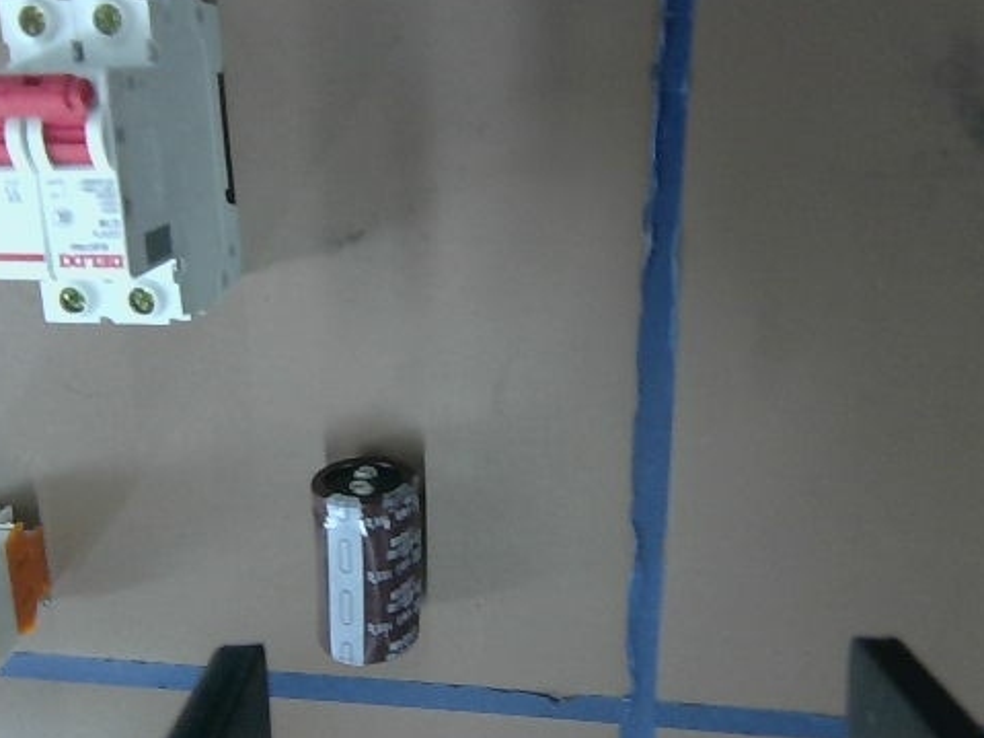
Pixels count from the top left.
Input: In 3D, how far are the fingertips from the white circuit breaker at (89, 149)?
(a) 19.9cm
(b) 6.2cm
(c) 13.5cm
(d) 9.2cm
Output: c
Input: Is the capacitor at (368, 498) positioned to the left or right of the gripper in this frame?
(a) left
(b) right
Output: a
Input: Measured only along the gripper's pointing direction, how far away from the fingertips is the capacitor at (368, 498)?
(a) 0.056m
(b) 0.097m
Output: b
